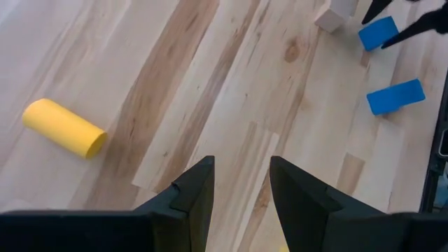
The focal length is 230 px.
1. A caption banner slides in from one edge of the photo. From which edge, bottom or top, must it come to cover the yellow block @ column 47, row 117 before the blue cube @ column 381, row 30?
(a) top
(b) bottom
(b) bottom
2. To move the view from the blue cube @ column 381, row 30 over to the yellow block @ column 47, row 117, should the camera pan left or right?
(a) right
(b) left
(b) left
3. Consider two claims. First: the blue cube @ column 381, row 30 is farther from the lens than the yellow block @ column 47, row 117. Second: the yellow block @ column 47, row 117 is farther from the lens than the blue cube @ column 381, row 30. Which one is correct, the first claim or the second claim?
(a) the first claim
(b) the second claim
(a) the first claim
4. If the image were flipped top-to-bottom, would the blue cube @ column 381, row 30 lie to the right or left of the yellow block @ column 47, row 117?
(a) left
(b) right
(b) right
5. With y measured upward from the image's bottom edge, is the y of the yellow block @ column 47, row 117 greater than the y of the blue cube @ column 381, row 30?
(a) yes
(b) no
(b) no
